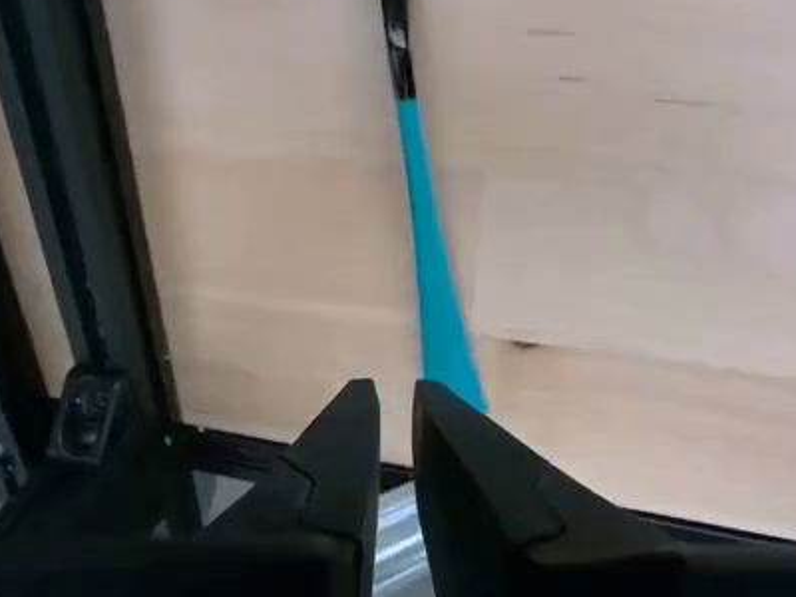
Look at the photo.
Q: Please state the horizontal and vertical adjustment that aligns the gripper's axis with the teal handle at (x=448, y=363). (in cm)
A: Shift 1.9 centimeters to the right and 2.2 centimeters down.
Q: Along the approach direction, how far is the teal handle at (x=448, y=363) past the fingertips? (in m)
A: Around 0.066 meters to go.
